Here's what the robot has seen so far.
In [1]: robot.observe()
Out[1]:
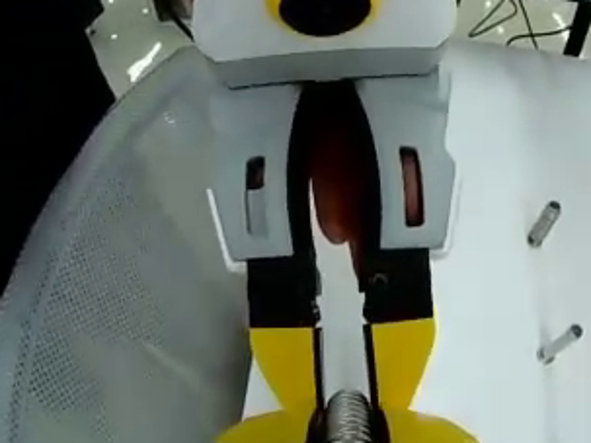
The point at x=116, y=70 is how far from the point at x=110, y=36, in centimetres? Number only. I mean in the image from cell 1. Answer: 54.2
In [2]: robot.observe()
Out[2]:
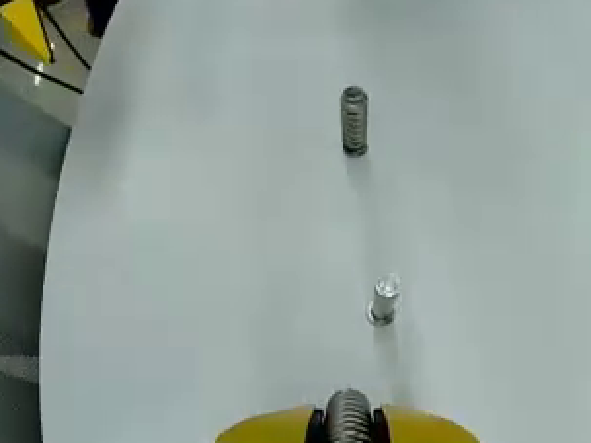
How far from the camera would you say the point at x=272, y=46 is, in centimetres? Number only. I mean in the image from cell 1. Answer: 11.0
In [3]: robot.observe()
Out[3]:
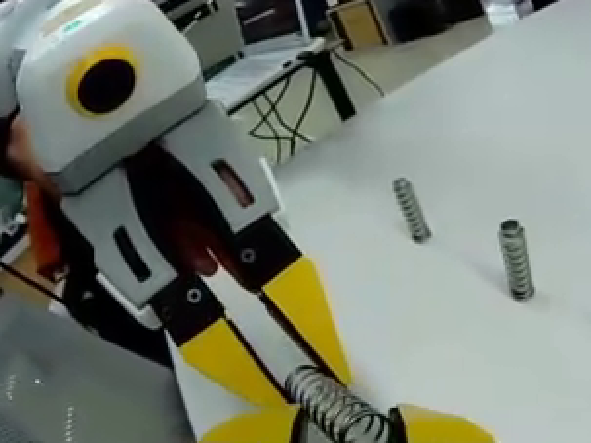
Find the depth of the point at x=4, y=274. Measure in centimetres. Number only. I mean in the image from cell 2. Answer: 29.3
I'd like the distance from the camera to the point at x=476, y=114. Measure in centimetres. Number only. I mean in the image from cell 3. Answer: 48.4
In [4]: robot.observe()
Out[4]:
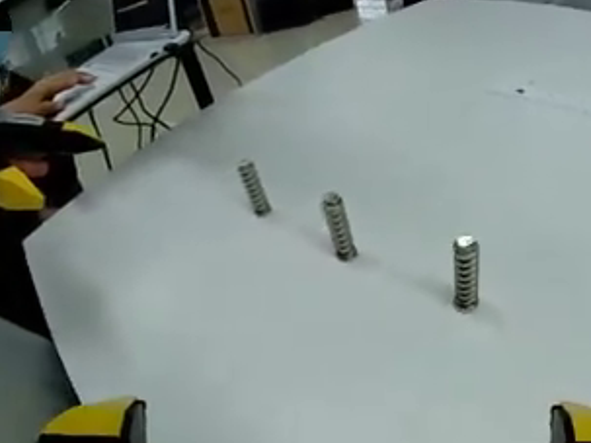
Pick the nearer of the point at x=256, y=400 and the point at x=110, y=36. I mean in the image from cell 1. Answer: point at x=256, y=400
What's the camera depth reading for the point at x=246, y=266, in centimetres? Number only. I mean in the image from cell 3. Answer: 15.0
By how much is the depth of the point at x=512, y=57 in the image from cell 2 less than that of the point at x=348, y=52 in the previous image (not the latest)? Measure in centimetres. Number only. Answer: 501.7
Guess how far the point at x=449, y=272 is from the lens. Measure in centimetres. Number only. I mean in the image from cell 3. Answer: 29.2
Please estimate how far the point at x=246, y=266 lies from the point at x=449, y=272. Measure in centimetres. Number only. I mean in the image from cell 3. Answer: 19.5
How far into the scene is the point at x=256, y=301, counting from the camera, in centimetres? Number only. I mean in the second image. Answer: 24.5
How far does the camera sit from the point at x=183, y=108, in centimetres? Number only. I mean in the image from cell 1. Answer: 33.7
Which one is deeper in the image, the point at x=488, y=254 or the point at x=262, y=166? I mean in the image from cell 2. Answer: point at x=262, y=166
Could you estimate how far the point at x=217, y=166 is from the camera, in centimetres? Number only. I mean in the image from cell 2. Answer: 29.2
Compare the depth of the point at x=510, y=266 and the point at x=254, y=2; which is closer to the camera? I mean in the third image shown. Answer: point at x=510, y=266
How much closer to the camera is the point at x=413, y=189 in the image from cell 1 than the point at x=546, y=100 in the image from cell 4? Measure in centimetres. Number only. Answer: 30.7
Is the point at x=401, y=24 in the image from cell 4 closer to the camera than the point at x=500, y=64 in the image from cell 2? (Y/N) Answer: N
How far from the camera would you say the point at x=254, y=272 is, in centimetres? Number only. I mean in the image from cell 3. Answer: 14.9
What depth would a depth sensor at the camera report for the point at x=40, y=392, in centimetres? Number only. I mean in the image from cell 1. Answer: 21.2
